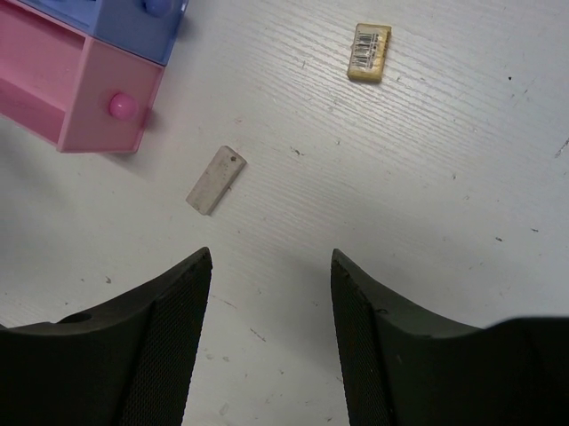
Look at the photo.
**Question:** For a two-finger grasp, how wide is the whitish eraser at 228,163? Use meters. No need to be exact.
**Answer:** about 0.02 m

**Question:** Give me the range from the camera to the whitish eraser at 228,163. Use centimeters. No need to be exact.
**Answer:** about 26 cm

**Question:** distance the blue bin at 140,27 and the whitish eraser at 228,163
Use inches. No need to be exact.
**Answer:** about 4 in

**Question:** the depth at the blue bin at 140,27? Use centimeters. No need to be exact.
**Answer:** about 23 cm

